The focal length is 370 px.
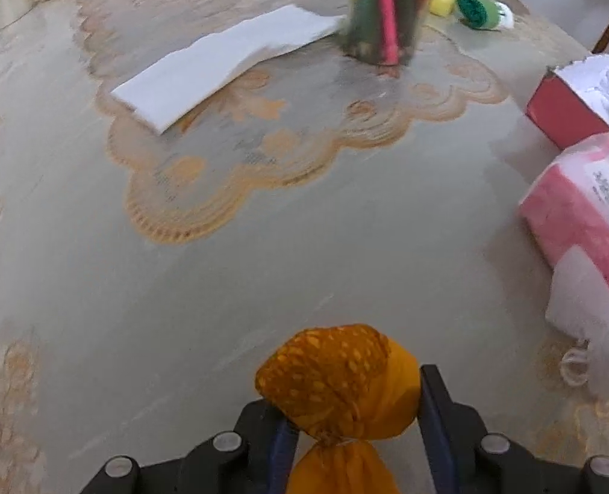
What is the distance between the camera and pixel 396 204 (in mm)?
194

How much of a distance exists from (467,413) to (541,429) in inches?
3.97

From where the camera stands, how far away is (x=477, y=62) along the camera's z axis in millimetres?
276

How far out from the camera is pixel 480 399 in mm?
145

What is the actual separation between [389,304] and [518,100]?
0.728 feet

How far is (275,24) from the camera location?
27.7cm

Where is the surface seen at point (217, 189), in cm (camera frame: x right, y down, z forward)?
(-4.8, -3.2, 19.6)

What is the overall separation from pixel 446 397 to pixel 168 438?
116mm

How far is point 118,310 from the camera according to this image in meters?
0.16

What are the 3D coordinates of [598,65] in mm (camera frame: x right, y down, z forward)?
(273, -188, 241)

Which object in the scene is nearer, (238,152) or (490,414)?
(490,414)

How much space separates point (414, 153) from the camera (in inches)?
8.41

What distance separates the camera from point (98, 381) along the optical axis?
0.478 feet

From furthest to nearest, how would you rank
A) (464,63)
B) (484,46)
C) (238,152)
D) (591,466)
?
(484,46), (464,63), (238,152), (591,466)

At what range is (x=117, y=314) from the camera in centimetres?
16.1

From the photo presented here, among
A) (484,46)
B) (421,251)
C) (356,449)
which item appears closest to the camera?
(356,449)

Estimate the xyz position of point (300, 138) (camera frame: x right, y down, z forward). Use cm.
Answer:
(-0.4, -6.5, 21.5)

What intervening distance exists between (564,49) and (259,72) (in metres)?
0.38

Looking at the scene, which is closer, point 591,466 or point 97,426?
point 591,466

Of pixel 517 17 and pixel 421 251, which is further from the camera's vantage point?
pixel 517 17

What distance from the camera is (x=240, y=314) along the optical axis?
0.16m

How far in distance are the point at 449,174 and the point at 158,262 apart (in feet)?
0.56

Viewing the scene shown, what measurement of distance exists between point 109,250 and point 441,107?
0.23m
